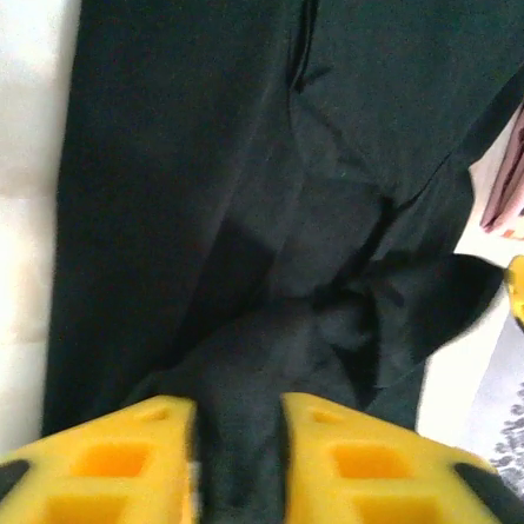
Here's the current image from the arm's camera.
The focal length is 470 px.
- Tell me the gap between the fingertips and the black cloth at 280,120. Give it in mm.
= 105
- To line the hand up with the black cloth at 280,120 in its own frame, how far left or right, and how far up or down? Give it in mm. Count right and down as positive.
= 14, -40
